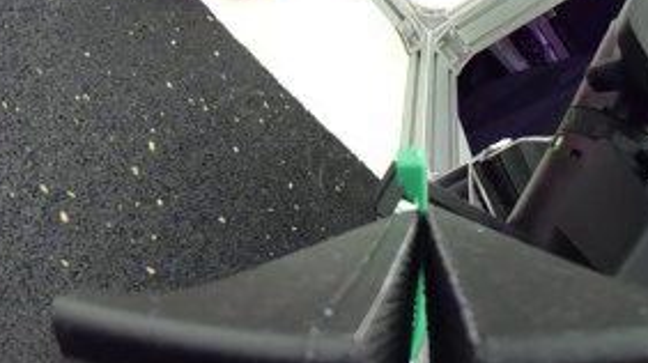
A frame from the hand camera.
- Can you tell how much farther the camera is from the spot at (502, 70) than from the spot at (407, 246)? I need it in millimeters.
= 1245
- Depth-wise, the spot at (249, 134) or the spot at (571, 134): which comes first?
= spot at (571, 134)
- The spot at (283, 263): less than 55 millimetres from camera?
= no
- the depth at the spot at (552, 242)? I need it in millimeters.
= 176
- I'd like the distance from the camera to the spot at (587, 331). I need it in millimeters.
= 40
